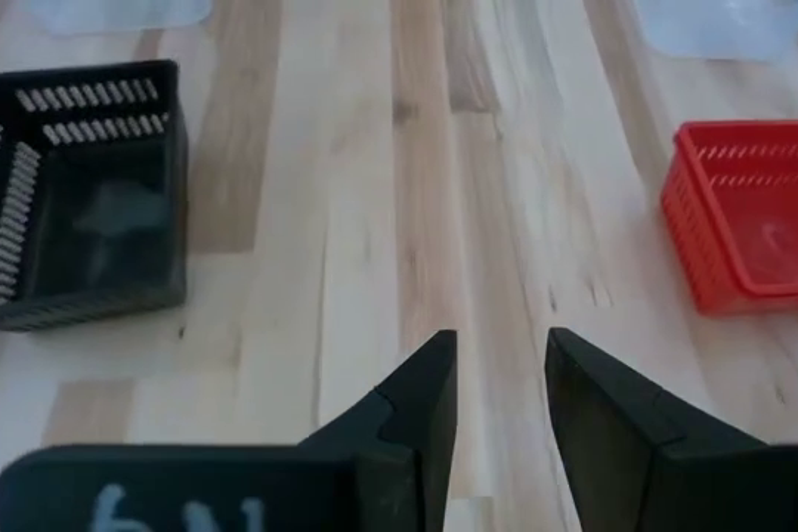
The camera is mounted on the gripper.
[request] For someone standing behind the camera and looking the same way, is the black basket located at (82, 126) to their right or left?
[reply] Left.
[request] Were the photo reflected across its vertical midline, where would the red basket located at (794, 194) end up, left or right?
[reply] Left.
